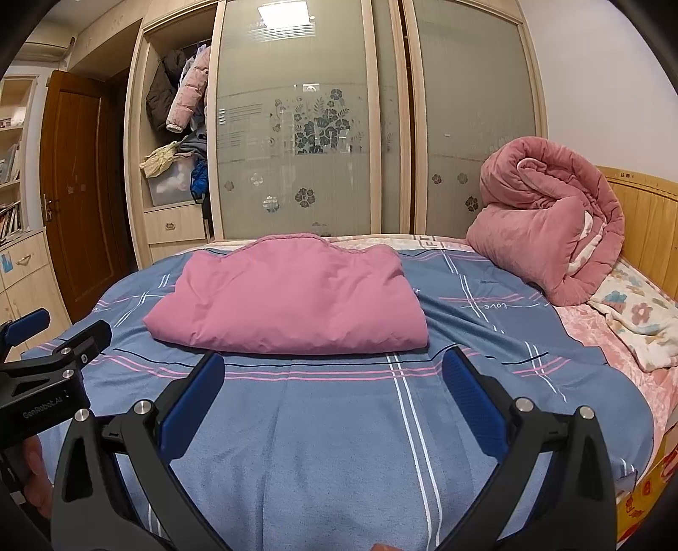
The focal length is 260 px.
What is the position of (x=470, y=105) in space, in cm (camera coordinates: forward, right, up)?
(95.7, 66.8, 84.3)

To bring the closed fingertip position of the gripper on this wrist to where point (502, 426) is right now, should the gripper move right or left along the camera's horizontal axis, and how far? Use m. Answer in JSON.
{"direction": "right", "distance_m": 0.051}

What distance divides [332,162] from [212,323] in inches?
36.40

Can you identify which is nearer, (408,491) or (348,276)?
(408,491)

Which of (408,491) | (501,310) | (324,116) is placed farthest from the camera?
(324,116)

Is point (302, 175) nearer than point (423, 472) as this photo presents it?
No

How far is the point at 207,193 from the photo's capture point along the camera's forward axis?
116.0 centimetres

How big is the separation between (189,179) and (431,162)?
1.220 m

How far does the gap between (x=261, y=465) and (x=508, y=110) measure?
5.389 ft

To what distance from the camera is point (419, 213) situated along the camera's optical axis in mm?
1180

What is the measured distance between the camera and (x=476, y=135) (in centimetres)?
101.7

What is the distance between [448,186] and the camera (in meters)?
1.125

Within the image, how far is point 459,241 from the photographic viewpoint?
1080 millimetres

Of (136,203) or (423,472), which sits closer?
(423,472)

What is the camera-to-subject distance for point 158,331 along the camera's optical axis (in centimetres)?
40.2

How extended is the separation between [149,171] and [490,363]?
1645 millimetres

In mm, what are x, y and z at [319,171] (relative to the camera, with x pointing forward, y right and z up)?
(1111, -72, 475)

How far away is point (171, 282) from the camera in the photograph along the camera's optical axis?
2.209 feet

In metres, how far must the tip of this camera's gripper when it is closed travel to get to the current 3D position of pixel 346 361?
0.295

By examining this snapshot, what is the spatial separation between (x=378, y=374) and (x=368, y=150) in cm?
100.1

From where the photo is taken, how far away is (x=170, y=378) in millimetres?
334

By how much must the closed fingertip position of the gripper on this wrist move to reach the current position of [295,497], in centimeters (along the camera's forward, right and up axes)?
(6.0, -4.1, -18.6)

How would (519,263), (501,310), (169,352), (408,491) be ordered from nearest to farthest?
(408,491)
(169,352)
(501,310)
(519,263)

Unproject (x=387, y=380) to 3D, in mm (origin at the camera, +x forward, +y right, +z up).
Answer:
(363, 77, -155)

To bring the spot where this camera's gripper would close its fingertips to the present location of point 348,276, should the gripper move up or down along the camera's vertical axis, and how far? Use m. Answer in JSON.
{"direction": "up", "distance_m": 0.036}

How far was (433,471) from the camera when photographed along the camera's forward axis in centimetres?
20.6

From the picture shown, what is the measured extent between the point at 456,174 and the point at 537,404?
1130 mm
